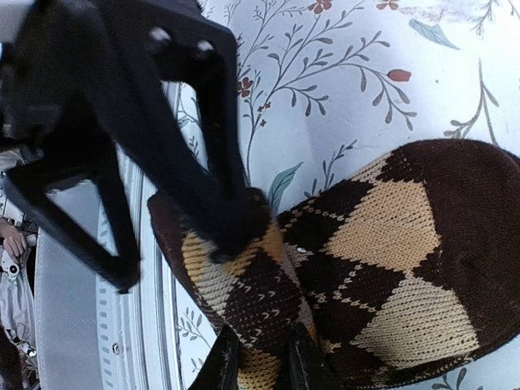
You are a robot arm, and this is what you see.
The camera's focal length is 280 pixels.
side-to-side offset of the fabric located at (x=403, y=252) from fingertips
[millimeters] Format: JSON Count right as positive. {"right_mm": 45}
